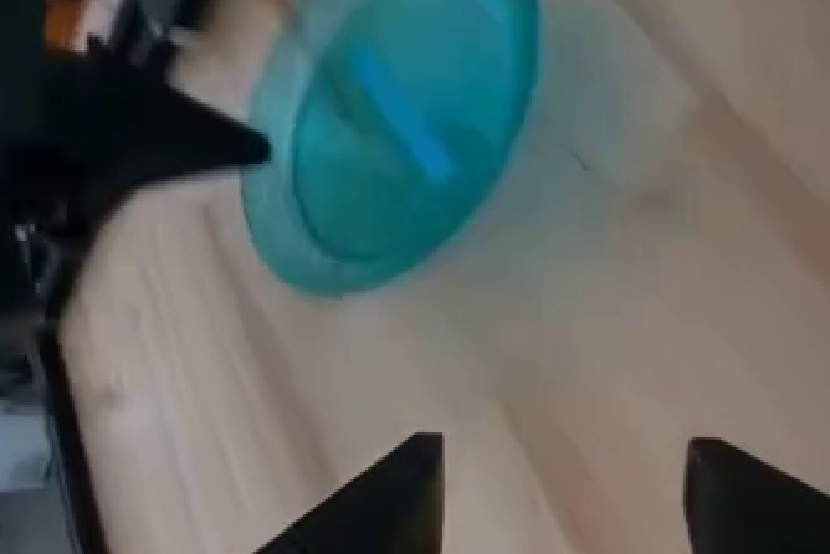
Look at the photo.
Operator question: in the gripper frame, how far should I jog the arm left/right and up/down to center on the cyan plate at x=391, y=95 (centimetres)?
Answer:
left: 6.2 and up: 3.6
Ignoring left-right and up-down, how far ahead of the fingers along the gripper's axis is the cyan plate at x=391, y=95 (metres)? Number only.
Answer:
0.266
